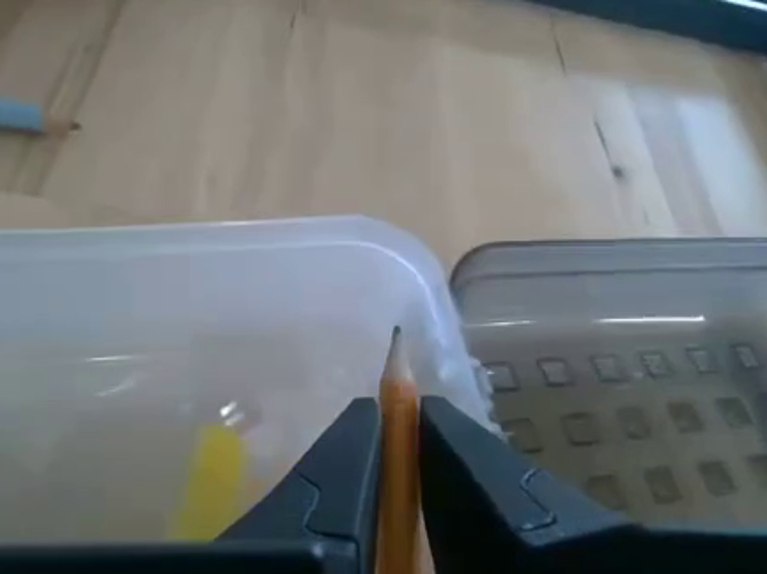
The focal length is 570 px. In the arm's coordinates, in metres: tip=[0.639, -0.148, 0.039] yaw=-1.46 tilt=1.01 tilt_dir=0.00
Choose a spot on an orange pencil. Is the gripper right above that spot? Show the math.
Orange pencil: at (394, 445)
Spot straight below the gripper: (362, 476)
Error right in the picture ≈ -0.003 m
Error up in the picture ≈ -0.011 m, ignoring height (the point only appears above the landing spot because of the viewpoint)
Picture right, in the arm's axes = (cos(yaw), sin(yaw)) = (cos(-1.46), sin(-1.46)) = (0.111, -0.994)
Picture up, in the arm's axes = (-sin(yaw), cos(yaw)) = (0.994, 0.111)
Move = error right × picture right + error up × picture up = -0.003 × (0.111, -0.994) + (-0.011) × (0.994, 0.111) = (-0.011, 0.002) m
Goal = tip + move = (0.639, -0.148) + (-0.011, 0.002) = (0.628, -0.146) m
Length of the move = √((-0.011)² + 0.002²) = 0.011 m
Lined up (within 0.02 m)? 0.011 < 0.02, so yes
